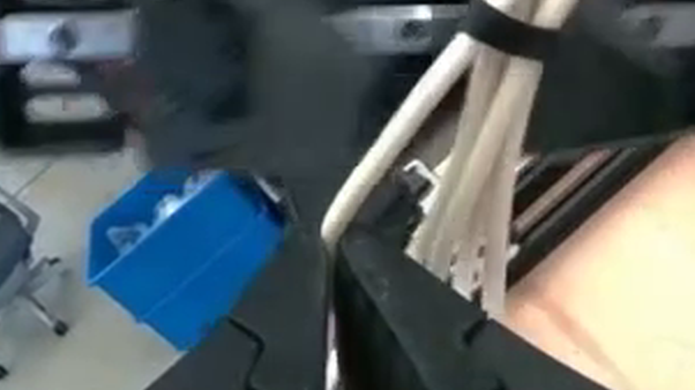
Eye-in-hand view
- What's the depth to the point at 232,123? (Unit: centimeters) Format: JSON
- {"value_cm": 16.1}
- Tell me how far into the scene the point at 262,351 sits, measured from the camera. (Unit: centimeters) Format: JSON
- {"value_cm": 6.7}
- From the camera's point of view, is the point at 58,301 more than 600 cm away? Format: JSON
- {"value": false}
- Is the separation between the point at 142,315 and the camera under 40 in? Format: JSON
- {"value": false}
